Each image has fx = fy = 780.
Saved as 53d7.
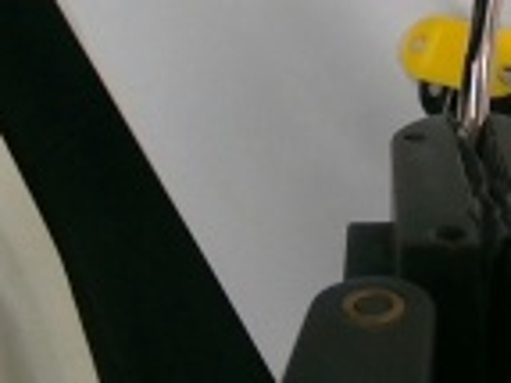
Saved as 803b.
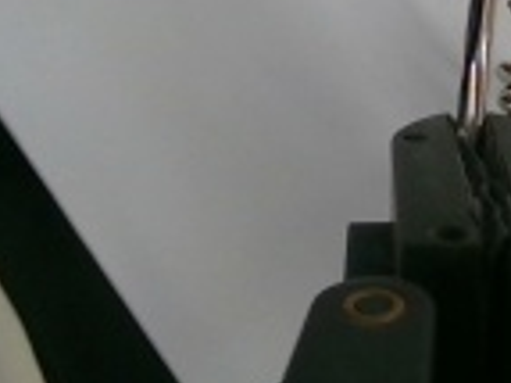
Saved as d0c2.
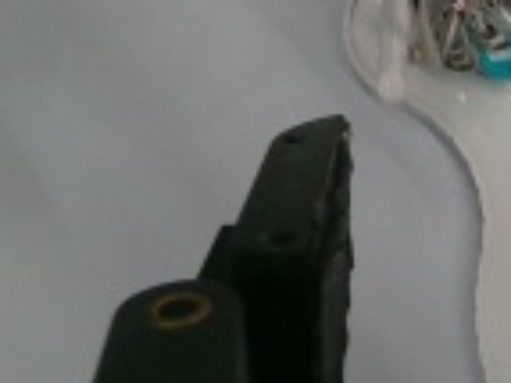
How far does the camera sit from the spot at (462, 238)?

27.3 cm

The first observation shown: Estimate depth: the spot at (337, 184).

27.1 cm

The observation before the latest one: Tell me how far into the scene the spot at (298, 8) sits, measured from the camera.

30.6 cm

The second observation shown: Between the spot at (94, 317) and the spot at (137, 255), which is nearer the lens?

the spot at (137, 255)

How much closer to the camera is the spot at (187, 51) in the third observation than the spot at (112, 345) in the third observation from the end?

7.8 cm

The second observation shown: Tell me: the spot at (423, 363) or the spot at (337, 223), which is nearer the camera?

the spot at (423, 363)

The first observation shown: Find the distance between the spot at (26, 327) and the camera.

39.3 cm

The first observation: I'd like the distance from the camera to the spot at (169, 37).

29.1 cm

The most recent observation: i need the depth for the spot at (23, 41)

34.5 cm

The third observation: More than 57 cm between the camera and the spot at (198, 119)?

no

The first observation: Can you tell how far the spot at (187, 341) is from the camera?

38.6 cm

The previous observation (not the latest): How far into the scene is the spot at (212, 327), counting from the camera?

34.3 cm

